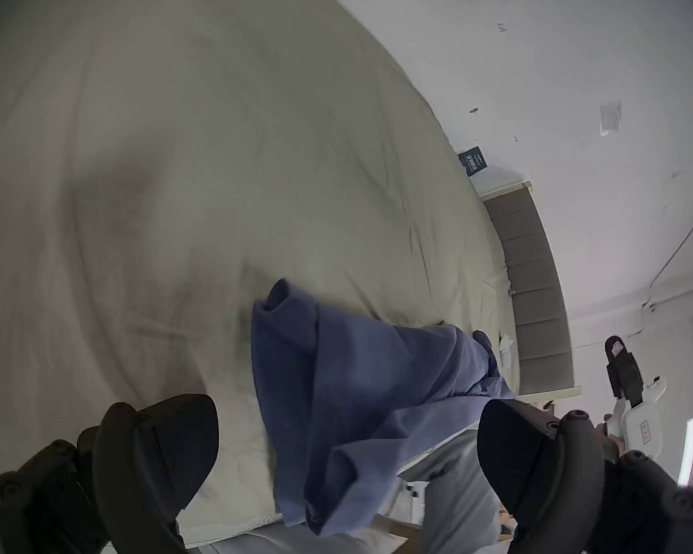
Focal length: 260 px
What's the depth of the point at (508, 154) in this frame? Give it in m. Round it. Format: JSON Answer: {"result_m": 1.15}
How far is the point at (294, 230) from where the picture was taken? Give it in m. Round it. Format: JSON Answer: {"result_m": 0.17}
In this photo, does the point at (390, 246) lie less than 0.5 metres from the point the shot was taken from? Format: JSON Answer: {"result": true}
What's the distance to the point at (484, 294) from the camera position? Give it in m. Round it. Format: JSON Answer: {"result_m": 0.72}
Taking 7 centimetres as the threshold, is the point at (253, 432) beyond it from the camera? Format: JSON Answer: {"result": true}
